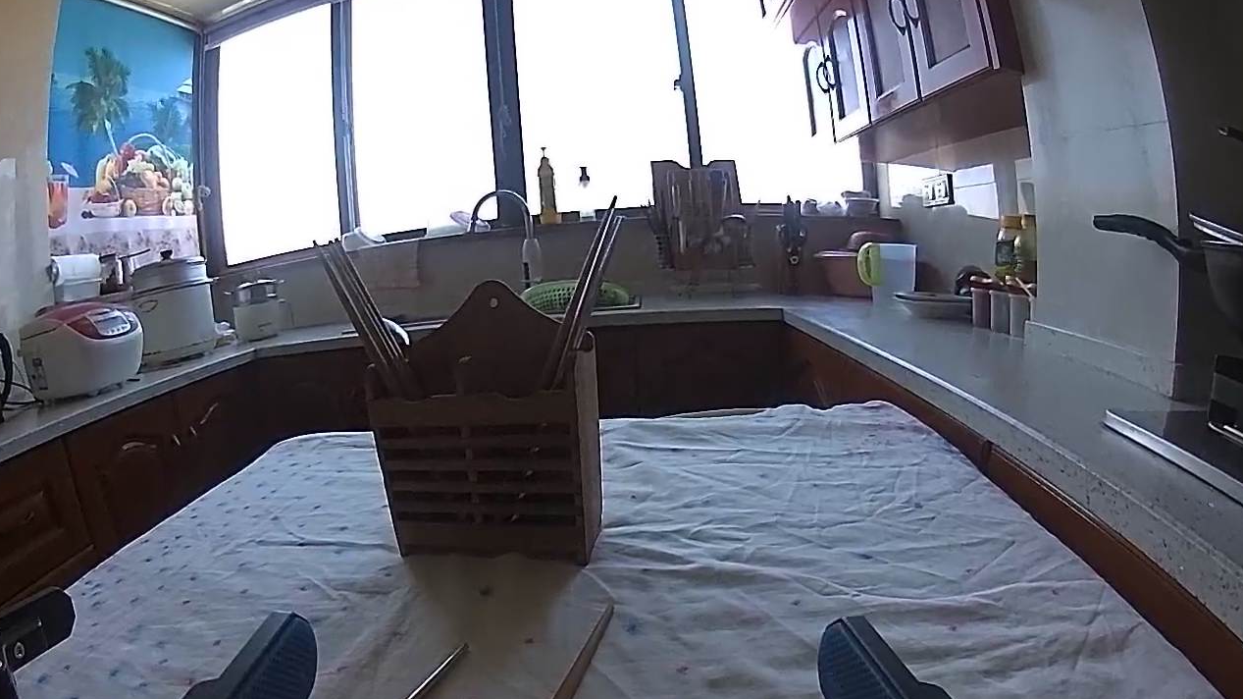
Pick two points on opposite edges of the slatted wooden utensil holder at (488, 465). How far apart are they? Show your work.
Real span ≈ 19.0 cm
Edges: (477, 288), (489, 554)
Span in the image = √((489 − 477)² + (554 − 288)²) = 266 px
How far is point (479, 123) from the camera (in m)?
1.990
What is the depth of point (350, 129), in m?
2.037
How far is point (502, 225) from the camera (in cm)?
191.0
